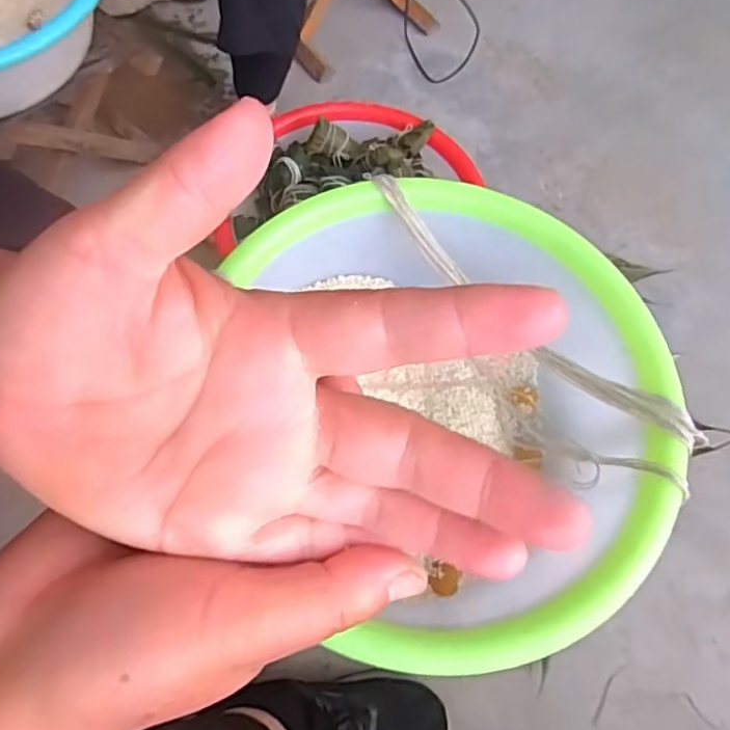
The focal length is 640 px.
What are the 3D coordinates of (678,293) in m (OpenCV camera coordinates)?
(0.443, -0.105, 0.912)

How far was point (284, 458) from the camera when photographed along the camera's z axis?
178 mm

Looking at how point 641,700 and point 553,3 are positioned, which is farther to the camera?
point 553,3

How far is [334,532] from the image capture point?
0.196 metres

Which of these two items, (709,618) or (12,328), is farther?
(709,618)

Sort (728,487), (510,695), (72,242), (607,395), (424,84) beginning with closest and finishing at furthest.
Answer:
(72,242), (607,395), (510,695), (728,487), (424,84)

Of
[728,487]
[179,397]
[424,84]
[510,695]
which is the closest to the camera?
[179,397]

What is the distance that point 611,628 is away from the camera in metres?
0.755

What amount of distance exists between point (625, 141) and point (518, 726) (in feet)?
2.770

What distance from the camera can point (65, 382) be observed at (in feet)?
0.566

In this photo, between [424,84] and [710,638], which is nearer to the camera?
[710,638]

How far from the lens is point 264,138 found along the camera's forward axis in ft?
0.506

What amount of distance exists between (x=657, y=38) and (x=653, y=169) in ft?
1.048

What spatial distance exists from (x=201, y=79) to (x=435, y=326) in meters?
1.091

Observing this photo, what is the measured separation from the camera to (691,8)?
1.170 m

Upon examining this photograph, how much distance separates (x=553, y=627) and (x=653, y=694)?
402 millimetres

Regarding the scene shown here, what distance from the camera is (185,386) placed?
6.83 inches

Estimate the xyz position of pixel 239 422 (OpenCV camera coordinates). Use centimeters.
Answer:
(-3.4, 1.5, 17.3)

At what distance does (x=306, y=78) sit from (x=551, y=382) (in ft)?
2.377

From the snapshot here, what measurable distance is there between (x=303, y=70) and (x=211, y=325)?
989 millimetres

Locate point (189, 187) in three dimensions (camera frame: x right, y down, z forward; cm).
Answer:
(-4.3, -4.4, 15.0)

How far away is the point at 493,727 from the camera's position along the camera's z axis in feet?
2.316

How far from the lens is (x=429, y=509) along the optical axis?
18.3 cm
